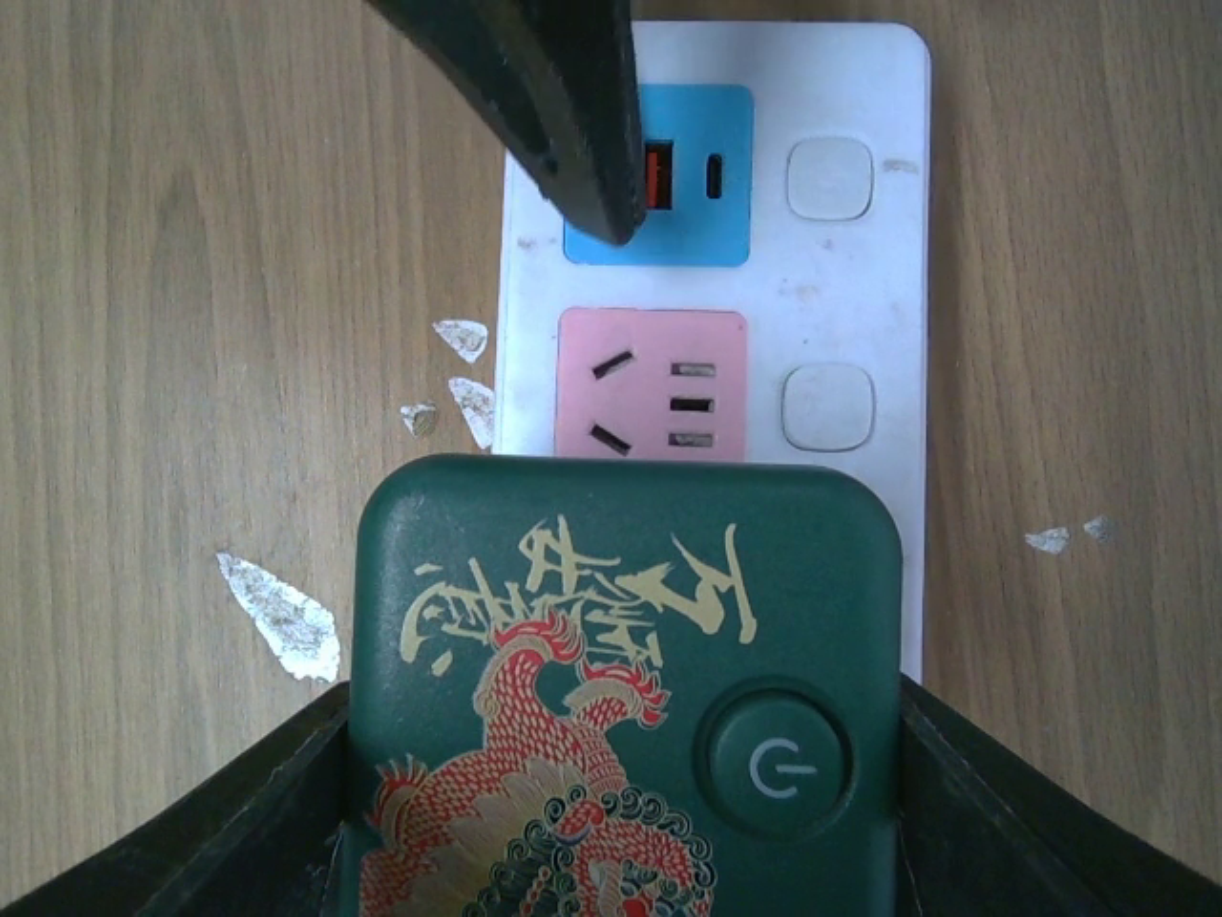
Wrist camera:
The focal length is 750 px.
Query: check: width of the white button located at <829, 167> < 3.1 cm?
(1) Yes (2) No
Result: 1
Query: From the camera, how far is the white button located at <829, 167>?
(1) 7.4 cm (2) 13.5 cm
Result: 2
